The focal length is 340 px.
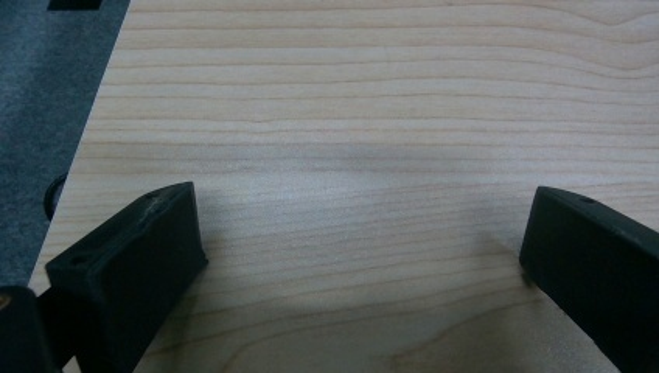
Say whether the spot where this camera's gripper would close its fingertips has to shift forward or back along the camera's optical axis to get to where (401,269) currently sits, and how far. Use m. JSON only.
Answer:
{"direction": "back", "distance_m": 0.017}

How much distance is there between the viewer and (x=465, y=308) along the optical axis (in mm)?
92

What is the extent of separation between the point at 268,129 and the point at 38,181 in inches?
32.91

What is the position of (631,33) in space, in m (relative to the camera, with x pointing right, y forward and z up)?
(0.122, 0.136, 0.062)

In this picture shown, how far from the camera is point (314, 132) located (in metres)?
0.12

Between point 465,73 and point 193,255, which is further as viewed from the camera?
point 465,73

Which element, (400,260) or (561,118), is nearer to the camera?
(400,260)

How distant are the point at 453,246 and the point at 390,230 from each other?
19 millimetres

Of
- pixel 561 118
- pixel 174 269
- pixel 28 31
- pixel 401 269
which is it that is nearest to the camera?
pixel 174 269

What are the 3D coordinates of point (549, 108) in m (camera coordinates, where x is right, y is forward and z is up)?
(0.079, 0.120, 0.028)

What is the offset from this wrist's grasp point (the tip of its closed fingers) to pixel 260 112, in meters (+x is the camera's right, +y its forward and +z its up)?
(-0.034, 0.006, 0.034)

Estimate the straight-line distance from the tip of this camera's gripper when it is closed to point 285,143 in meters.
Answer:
0.03

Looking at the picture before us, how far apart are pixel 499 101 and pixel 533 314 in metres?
0.07

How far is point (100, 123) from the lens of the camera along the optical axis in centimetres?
11.9

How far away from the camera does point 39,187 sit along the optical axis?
700 millimetres

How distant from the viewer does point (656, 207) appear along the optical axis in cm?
10.4

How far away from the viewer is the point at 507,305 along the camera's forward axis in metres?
0.09

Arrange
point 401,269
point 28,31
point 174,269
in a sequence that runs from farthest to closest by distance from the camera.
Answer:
point 28,31 > point 401,269 > point 174,269

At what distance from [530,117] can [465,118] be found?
0.02 meters

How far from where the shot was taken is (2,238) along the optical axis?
0.65 metres

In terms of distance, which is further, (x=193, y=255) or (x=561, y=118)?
(x=561, y=118)

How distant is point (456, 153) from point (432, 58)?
43 mm

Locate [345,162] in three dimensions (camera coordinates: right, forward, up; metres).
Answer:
(0.005, 0.111, 0.008)

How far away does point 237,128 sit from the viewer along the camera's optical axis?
0.384 ft

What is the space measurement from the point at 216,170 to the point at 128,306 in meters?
0.06

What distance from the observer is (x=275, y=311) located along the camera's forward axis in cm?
9.2

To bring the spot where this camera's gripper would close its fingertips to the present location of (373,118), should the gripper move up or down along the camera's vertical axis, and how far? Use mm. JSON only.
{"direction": "up", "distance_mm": 31}
